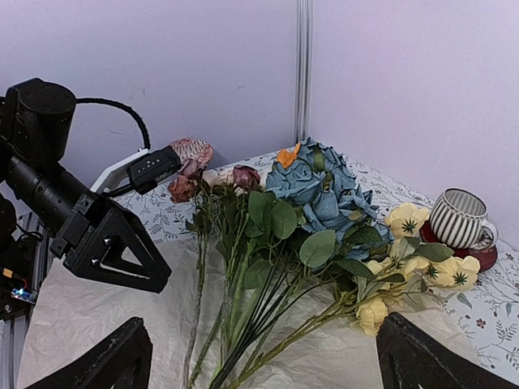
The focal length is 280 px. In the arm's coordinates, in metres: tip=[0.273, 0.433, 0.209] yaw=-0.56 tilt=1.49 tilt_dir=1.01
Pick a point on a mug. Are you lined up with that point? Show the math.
Mug: pixel (460, 223)
Where the gripper would land if lowered vertically: below the picture
Gap right in the picture: about 0.301 m
Gap up in the picture: about 0.218 m
Picture right, in the arm's axes = (cos(yaw), sin(yaw)) = (cos(-0.56), sin(-0.56)) = (0.847, -0.531)
Picture up, in the arm's axes = (-sin(yaw), cos(yaw)) = (0.531, 0.847)
Move = gap right * picture right + gap up * picture up = 0.301 * (0.847, -0.531) + 0.218 * (0.531, 0.847) = (0.371, 0.025) m
Goal = tip + move = (0.273, 0.433) + (0.371, 0.025) = (0.644, 0.458) m
Length of the move = sqrt(0.371^2 + 0.025^2) = 0.372 m
Lined up (within 0.02 m)? 0.372 >= 0.02, so no
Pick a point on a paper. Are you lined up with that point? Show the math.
Paper: pixel (78, 311)
Where the gripper would land if lowered vertically: below the picture
Gap right in the picture: about -0.248 m
Gap up in the picture: about 0.117 m
Picture right, in the arm's axes = (cos(yaw), sin(yaw)) = (cos(-0.56), sin(-0.56)) = (0.847, -0.531)
Picture up, in the arm's axes = (-sin(yaw), cos(yaw)) = (0.531, 0.847)
Move = gap right * picture right + gap up * picture up = -0.248 * (0.847, -0.531) + 0.117 * (0.531, 0.847) = (-0.148, 0.231) m
Goal = tip + move = (0.273, 0.433) + (-0.148, 0.231) = (0.125, 0.664) m
Length of the move = sqrt((-0.148)^2 + 0.231^2) = 0.274 m
Lined up (within 0.02 m)? 0.274 >= 0.02, so no
